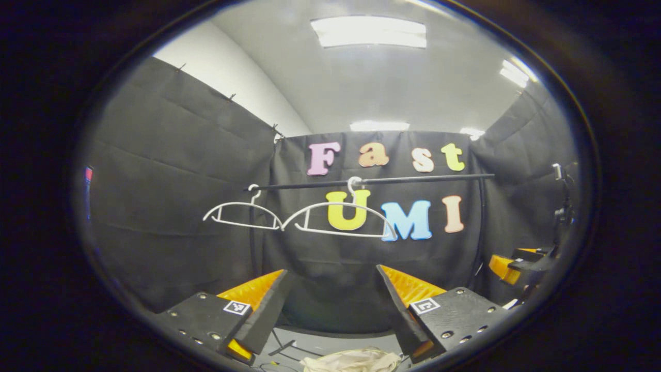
Input: distance from camera to the rail at <413, 180>? (in centimeters) No need to be exact.
Output: 48
Input: Report the point-to-point distance between the rail at <413, 180> and pixel <422, 224>. (in centimeters) No need to be exact.
Output: 75
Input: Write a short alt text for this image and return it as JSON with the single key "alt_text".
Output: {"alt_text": "Fisheye view past two gripper fingers toward white hangers on a dark rail, with colorful letters on a black curtain behind."}
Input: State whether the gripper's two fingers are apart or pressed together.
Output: Apart, with the gripper open
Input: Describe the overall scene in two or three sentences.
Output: A fisheye camera looks into a space enclosed by black curtains, with bright lights on the ceiling above. Two white hangers hang from a dark horizontal rail, and colorful letters reading "Fast UMI" are on the curtain behind. Two black and orange gripper fingers with square markers reach in from below, and a crumpled pale cloth lies at the bottom of the view.
